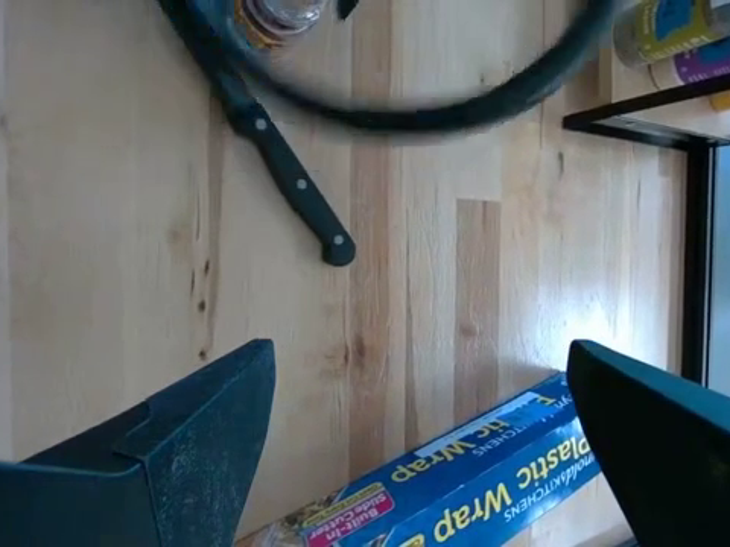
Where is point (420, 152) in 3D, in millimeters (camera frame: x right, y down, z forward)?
(38, -83, 339)

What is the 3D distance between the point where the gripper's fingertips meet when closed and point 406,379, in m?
0.238

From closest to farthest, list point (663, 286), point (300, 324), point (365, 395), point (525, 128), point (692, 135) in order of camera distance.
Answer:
point (300, 324), point (365, 395), point (525, 128), point (692, 135), point (663, 286)

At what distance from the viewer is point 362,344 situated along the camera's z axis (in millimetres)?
321

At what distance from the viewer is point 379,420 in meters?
0.329

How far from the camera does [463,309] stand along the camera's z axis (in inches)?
14.28

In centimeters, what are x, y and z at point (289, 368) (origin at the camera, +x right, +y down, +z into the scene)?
(-4.5, 5.7, 29.7)

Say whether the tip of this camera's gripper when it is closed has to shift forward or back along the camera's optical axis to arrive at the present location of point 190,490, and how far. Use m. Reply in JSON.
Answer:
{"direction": "back", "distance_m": 0.039}

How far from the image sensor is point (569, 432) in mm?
338

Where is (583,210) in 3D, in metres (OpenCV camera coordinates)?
(0.192, -0.055, 0.428)

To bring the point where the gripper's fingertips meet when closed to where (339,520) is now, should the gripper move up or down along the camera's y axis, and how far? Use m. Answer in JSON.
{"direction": "down", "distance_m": 0.124}

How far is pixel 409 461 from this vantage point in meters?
0.330

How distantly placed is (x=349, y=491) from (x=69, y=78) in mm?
275

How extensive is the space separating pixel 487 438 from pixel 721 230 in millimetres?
372

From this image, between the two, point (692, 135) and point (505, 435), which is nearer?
point (505, 435)

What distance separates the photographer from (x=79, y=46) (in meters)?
0.237

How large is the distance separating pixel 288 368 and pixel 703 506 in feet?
0.816

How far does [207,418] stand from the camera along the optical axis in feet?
0.242

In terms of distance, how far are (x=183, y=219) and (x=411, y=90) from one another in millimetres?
174

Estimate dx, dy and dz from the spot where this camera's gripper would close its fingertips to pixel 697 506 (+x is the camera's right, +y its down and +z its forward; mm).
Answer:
(34, 14, -41)

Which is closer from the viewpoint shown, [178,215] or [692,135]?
[178,215]

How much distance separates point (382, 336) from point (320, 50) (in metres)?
0.184

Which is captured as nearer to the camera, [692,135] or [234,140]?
[234,140]

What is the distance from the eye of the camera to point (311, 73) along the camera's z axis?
11.67 inches

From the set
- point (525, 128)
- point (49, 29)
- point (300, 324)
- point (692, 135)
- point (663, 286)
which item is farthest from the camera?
point (663, 286)

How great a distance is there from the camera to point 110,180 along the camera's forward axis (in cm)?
24.6

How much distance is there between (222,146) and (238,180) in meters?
0.020
